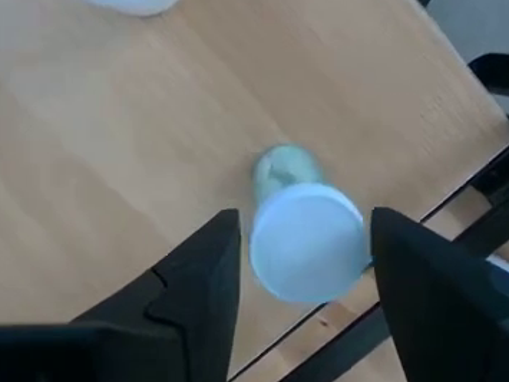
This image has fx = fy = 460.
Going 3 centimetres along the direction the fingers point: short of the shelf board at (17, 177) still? Yes
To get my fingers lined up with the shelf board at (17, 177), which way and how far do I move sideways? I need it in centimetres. Probably 9.6 centimetres left.
